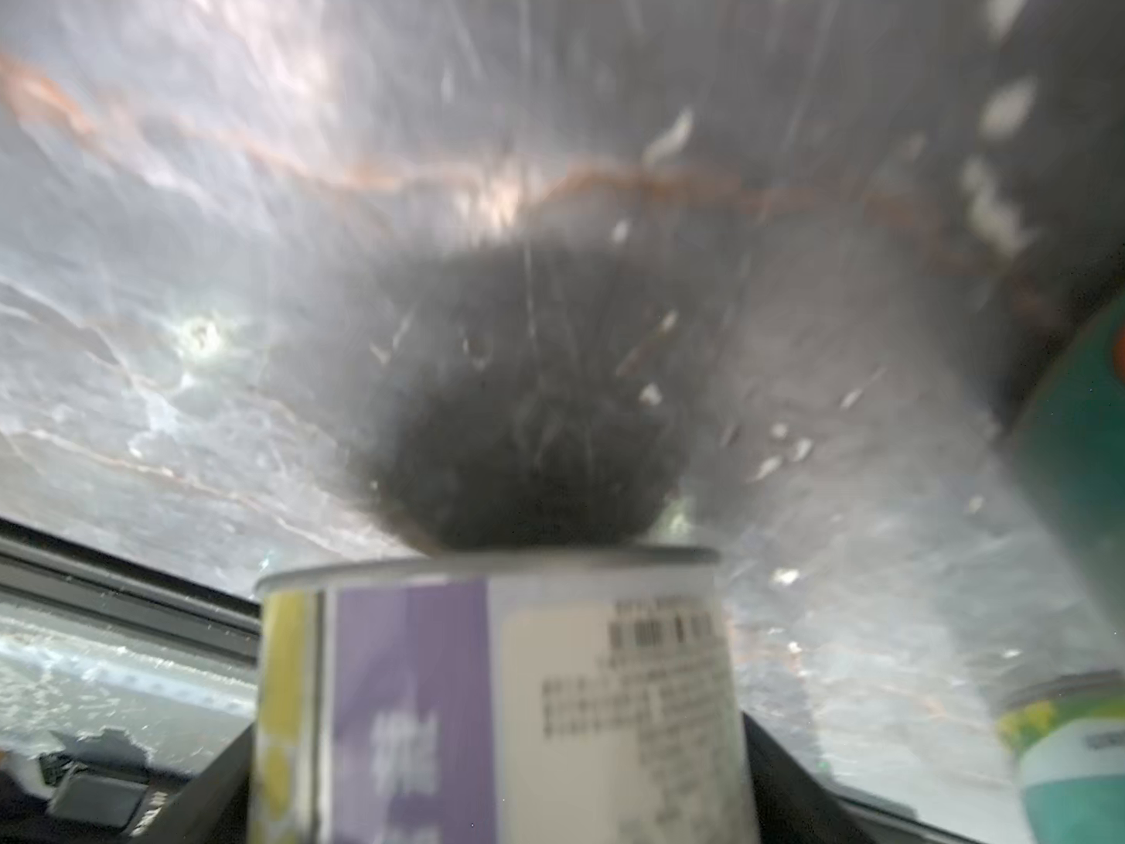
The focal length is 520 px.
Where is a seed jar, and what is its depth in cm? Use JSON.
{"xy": [499, 702], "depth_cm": 5.7}
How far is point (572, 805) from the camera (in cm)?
5.6
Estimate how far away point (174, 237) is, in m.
0.068
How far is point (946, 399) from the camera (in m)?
0.075
